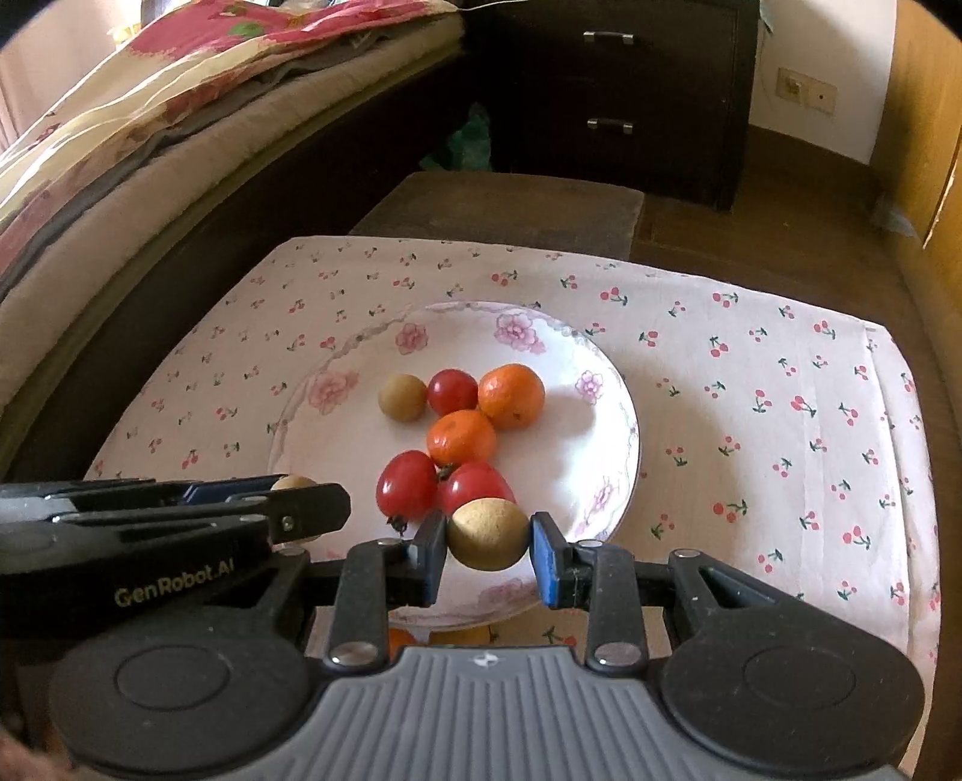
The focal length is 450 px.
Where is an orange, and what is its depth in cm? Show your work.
Pixel: (509, 392)
Edge pixels: (478, 396), (545, 396)
Span in pixels = 545 - 478 = 67 px
Actual span: about 3.4 cm
Distance = focal length * actual span / span in pixels = 450 * 3.4 / 67 = 22.8 cm
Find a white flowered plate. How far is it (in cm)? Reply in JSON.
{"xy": [572, 465], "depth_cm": 22.0}
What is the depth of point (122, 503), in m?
0.124
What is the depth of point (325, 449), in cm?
23.7
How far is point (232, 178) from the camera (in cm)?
37.7
